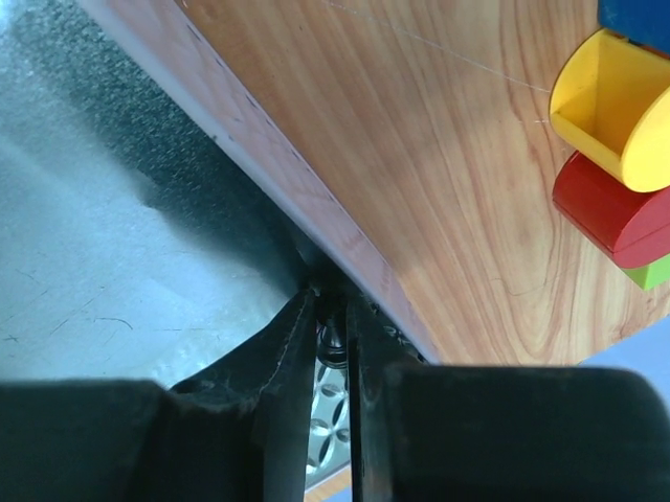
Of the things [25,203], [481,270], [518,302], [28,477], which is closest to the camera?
[28,477]

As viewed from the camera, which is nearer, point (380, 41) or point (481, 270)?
point (380, 41)

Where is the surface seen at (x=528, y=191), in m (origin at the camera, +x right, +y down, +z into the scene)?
(0.069, -0.021, 0.157)

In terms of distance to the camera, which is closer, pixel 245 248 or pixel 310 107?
pixel 310 107

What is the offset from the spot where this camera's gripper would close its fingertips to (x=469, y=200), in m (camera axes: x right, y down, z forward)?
(0.047, -0.034, 0.001)

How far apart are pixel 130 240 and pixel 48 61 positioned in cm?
4.7

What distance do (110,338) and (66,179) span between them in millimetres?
58

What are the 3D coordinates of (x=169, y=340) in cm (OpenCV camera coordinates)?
(-5.4, 2.9, 14.9)

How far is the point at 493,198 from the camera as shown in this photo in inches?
6.04

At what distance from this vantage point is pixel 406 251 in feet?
0.517

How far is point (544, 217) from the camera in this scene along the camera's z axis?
17.0 cm

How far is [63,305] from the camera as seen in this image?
0.126 m

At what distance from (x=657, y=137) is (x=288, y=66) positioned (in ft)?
0.307

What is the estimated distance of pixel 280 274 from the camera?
144 mm

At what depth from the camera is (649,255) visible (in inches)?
5.86

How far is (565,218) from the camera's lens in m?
0.174

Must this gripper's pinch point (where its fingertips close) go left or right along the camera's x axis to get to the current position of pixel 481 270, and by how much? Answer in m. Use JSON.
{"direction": "right", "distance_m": 0.060}

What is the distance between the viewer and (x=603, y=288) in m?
0.223

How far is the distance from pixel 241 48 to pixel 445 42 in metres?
0.050

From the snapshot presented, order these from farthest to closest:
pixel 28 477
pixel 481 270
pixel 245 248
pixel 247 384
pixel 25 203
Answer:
pixel 481 270, pixel 245 248, pixel 25 203, pixel 247 384, pixel 28 477

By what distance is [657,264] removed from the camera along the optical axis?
0.156m

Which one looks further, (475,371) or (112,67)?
(112,67)

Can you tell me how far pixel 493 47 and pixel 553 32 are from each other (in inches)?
0.72

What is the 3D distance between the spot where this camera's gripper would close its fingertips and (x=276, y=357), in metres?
0.058

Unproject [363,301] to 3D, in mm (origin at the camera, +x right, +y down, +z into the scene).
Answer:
(9, 16, 139)

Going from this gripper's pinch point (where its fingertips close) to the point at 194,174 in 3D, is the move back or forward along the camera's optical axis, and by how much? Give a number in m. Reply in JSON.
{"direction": "back", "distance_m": 0.038}

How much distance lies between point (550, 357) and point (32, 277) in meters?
0.253
